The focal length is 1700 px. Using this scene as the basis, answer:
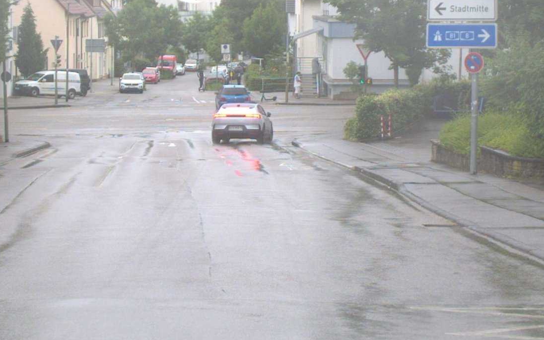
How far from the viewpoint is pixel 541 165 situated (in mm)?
31704

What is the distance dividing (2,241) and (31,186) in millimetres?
11751

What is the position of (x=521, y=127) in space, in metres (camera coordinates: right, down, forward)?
(5.46, -0.93, 37.34)

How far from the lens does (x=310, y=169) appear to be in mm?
34864

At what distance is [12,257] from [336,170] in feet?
56.4

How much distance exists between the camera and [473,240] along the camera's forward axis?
2081 centimetres

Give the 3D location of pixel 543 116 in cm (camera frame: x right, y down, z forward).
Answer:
(604, -119, 3813)

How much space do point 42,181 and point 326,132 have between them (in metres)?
5.83

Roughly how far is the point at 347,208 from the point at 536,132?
4.10 m

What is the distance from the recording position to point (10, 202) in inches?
1080

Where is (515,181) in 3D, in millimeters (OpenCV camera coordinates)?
(4490, 209, 31497)

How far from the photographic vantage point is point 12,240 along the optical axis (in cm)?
2018

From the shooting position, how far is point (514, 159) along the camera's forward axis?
110 ft

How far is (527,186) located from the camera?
30141mm

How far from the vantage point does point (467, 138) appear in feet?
126

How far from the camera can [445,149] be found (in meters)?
42.3

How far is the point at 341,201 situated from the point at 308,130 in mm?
1579
